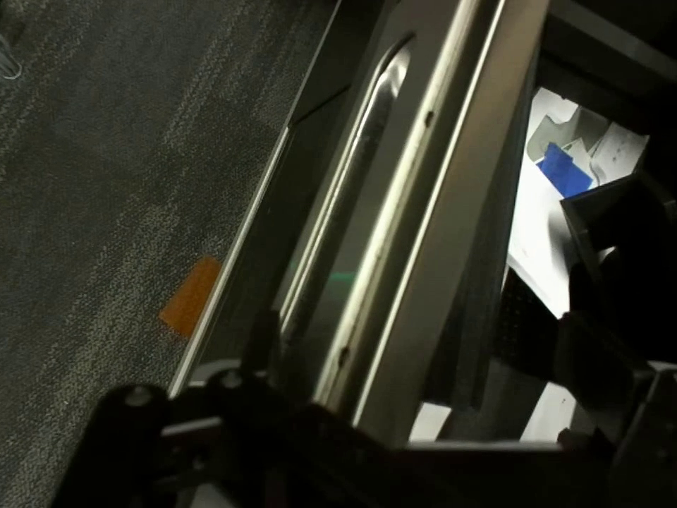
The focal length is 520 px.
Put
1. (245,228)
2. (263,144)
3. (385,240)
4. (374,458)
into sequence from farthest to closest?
(263,144) → (245,228) → (385,240) → (374,458)

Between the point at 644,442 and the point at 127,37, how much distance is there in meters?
0.92

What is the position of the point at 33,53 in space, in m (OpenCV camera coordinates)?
(-0.457, -0.301, 0.766)

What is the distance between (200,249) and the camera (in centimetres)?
87.5

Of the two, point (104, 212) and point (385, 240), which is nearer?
point (385, 240)

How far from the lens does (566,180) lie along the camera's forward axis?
9.75 inches

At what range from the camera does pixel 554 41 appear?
0.24 m

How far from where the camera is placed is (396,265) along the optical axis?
5.23 inches

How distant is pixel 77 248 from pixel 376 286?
2.533 feet

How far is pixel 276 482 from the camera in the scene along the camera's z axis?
0.10 meters

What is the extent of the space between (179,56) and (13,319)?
49.2cm

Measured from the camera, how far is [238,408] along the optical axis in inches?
4.13

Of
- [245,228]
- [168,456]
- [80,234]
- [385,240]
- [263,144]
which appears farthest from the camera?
[263,144]

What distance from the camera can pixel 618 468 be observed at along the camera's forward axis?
3.18 inches

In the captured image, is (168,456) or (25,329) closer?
(168,456)

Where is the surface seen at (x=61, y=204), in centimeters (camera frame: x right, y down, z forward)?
(-42.2, -7.6, 77.6)

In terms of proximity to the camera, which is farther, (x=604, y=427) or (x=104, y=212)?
(x=104, y=212)

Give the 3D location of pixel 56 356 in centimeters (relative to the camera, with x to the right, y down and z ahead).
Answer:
(-42.6, 15.5, 77.0)

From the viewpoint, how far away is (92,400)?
792 mm

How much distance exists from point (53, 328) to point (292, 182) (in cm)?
44.4

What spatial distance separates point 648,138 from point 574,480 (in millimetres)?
216

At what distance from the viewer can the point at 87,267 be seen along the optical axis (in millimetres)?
792

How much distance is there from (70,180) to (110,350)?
0.888ft
